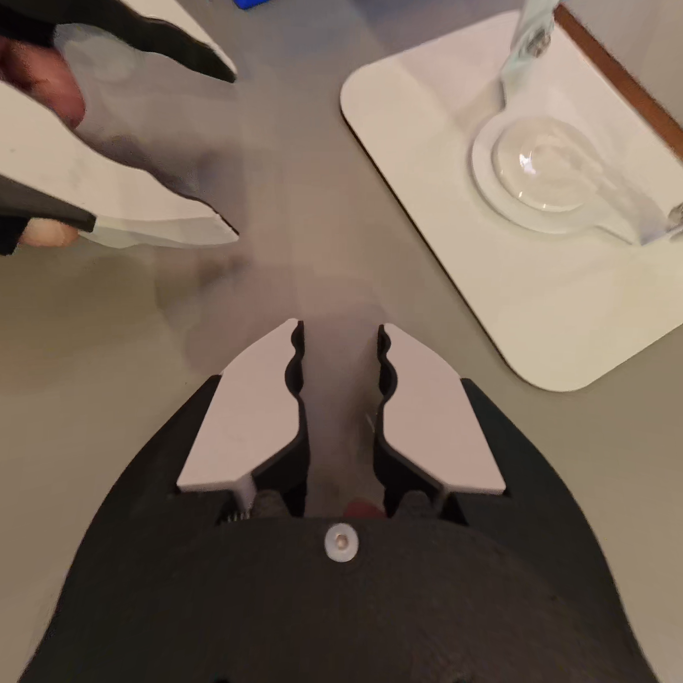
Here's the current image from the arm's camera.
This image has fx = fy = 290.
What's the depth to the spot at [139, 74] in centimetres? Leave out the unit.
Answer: 17.5
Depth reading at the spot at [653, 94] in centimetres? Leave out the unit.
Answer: 19.4
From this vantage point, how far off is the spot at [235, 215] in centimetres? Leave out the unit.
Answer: 16.0
